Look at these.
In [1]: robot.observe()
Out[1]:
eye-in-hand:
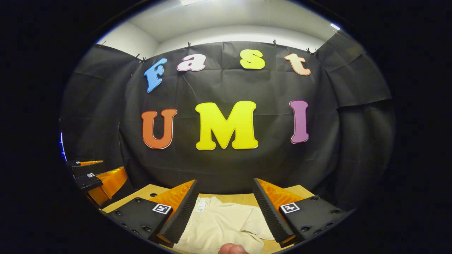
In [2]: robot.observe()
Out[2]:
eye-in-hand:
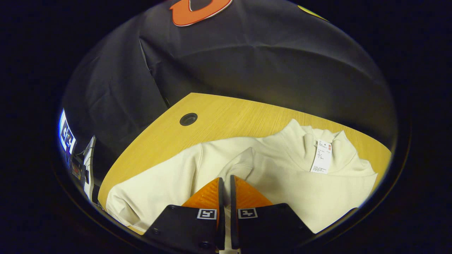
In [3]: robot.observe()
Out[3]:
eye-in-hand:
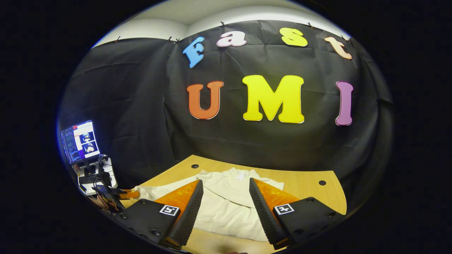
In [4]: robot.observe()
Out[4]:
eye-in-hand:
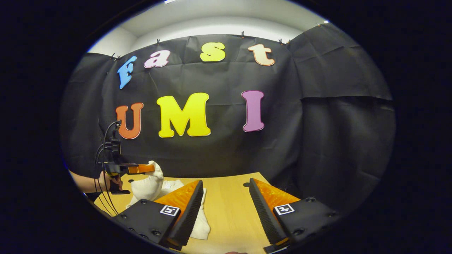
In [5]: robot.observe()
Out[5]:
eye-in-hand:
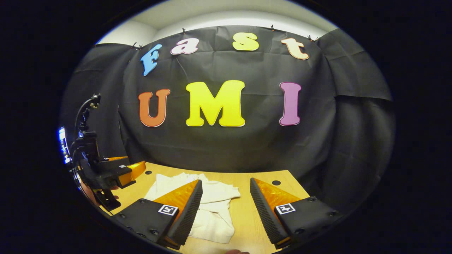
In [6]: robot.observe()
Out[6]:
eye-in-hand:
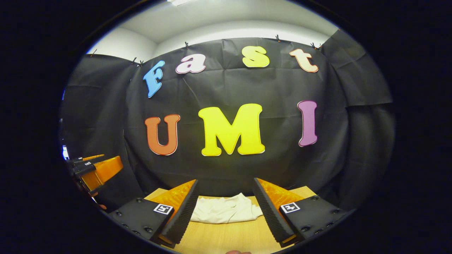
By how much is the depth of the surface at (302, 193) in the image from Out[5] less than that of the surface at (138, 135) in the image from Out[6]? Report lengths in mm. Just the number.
281
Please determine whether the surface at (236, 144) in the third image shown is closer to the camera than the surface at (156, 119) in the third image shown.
Yep
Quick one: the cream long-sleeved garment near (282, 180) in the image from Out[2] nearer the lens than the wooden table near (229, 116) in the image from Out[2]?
Yep
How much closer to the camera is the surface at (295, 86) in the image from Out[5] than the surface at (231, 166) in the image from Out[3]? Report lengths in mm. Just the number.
163
